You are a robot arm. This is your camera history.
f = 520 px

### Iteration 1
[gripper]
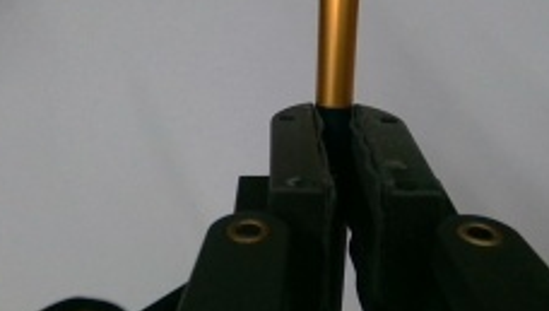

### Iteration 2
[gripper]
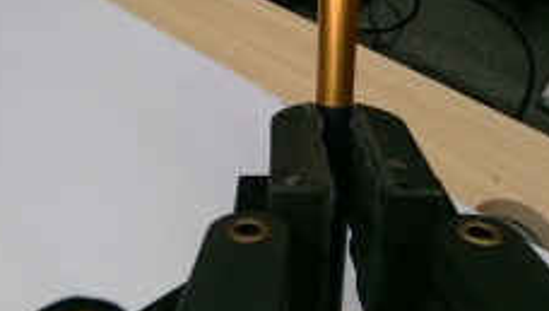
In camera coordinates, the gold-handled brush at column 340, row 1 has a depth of 9.0 cm.
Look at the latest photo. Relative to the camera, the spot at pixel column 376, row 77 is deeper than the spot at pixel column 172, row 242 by 10.7 cm.
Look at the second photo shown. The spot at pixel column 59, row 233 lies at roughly 26.2 cm from the camera.
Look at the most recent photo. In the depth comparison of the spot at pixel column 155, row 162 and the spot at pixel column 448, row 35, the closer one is the spot at pixel column 155, row 162.
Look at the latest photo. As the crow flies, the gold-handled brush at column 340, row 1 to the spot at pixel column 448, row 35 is 138.6 cm.
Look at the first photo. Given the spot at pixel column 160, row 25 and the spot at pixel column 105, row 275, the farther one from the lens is the spot at pixel column 160, row 25.
